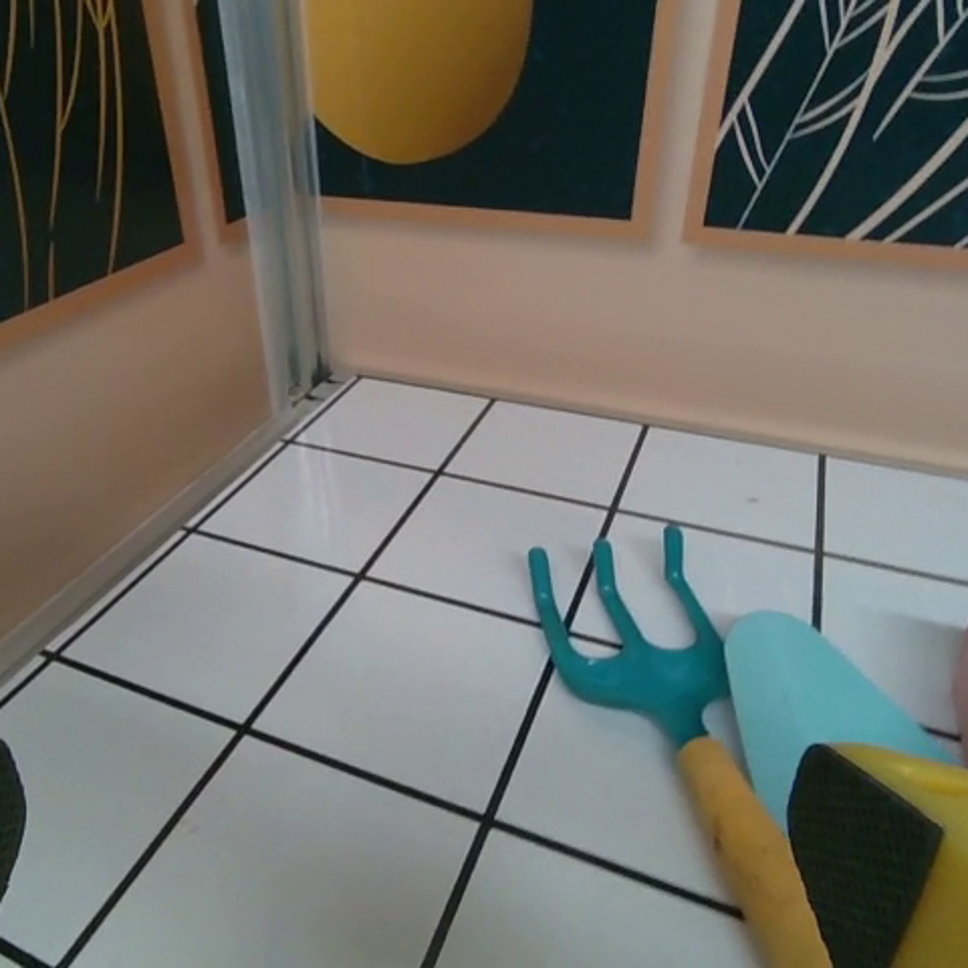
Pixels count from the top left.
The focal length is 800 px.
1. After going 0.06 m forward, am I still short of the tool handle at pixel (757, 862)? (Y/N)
Y
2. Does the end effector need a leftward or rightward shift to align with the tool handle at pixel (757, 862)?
Right
